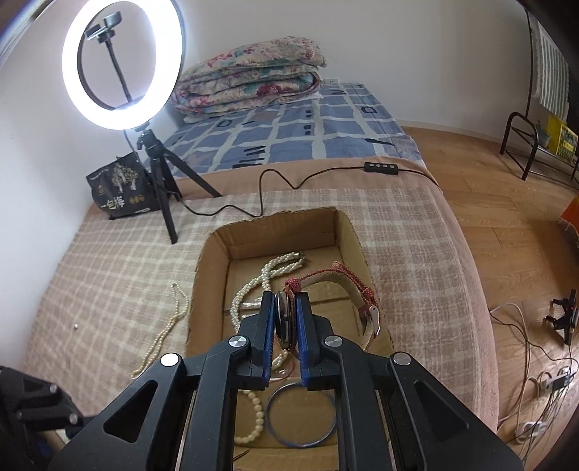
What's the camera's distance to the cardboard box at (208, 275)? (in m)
0.249

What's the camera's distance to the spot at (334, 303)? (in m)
0.242

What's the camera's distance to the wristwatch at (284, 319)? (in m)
0.107

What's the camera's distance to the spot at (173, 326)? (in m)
0.259

